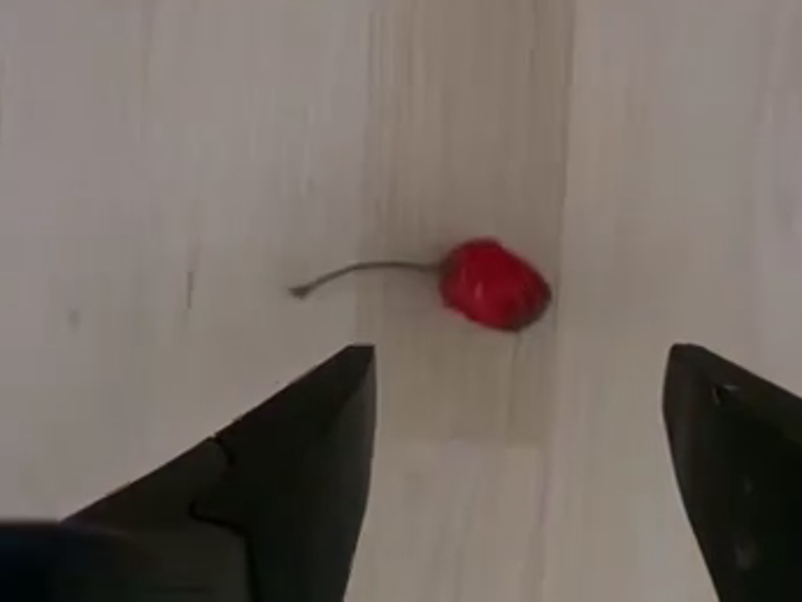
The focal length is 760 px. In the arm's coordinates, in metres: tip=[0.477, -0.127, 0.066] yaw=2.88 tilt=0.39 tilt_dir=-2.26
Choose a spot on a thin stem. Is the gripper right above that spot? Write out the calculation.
Thin stem: at (382, 266)
Going straight down, the gripper lands at: (428, 337)
Error right in the picture ≈ -0.012 m
Error up in the picture ≈ 0.017 m
Picture right, in the arm's axes = (cos(yaw), sin(yaw)) = (cos(2.88), sin(2.88)) = (-0.966, 0.259)
Picture up, in the arm's axes = (-sin(yaw), cos(yaw)) = (-0.259, -0.966)
Move = error right × picture right + error up × picture up = -0.012 × (-0.966, 0.259) + 0.017 × (-0.259, -0.966) = (0.007, -0.020) m
Goal = tip + move = (0.477, -0.127) + (0.007, -0.020) = (0.484, -0.147) m
Length of the move = √(0.007² + (-0.020)²) = 0.021 m
Lined up (within 0.02 m)? 0.021 ≥ 0.02, so no
